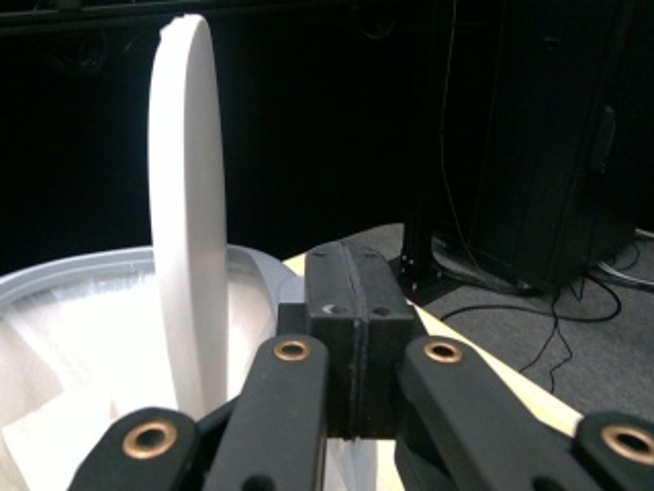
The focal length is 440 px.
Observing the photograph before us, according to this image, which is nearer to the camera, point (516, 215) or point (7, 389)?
point (7, 389)

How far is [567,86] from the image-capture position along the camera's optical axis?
4.057ft

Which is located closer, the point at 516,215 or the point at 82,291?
the point at 82,291

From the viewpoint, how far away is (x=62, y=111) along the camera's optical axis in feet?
3.088

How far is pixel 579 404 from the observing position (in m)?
1.247

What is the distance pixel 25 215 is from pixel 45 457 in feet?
3.149

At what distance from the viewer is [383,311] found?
0.084m

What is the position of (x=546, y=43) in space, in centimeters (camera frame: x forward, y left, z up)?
(121.9, -58.1, 53.5)

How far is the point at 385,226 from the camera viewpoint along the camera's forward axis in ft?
5.641

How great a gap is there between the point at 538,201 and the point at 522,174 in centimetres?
9.8

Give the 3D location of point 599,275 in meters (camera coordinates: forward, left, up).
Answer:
(1.728, -1.015, -0.111)

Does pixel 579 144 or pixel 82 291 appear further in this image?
pixel 579 144

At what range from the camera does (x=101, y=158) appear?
1030 millimetres

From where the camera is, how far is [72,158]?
0.995m

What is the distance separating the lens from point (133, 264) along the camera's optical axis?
0.835ft

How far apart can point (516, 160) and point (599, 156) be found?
8.52 inches

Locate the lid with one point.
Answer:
(182,205)

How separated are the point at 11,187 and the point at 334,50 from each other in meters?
0.894
